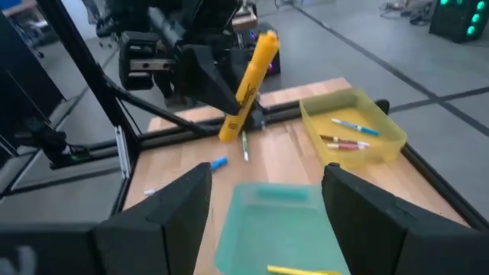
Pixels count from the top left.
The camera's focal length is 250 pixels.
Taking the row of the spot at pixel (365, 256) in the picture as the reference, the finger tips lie above it.
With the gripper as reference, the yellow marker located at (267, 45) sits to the right.
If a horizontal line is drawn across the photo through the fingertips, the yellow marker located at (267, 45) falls above it.
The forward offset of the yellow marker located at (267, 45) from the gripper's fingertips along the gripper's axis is 14 centimetres.
